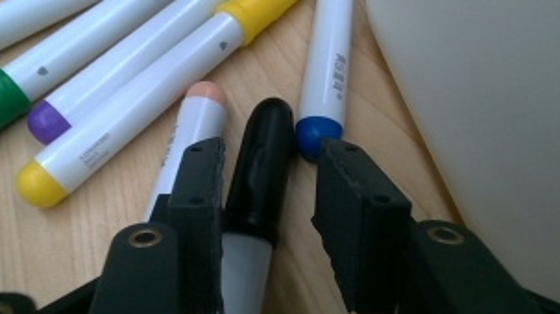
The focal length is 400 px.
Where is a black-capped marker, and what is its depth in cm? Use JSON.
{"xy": [257, 169], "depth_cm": 9.5}
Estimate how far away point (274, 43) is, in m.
0.158
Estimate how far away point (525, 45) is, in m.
0.082
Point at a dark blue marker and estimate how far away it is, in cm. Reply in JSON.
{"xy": [329, 39], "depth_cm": 14.1}
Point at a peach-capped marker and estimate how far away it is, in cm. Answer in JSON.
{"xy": [196, 106], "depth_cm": 12.5}
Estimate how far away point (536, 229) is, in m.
0.089
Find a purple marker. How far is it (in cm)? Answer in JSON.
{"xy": [159, 26], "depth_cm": 14.2}
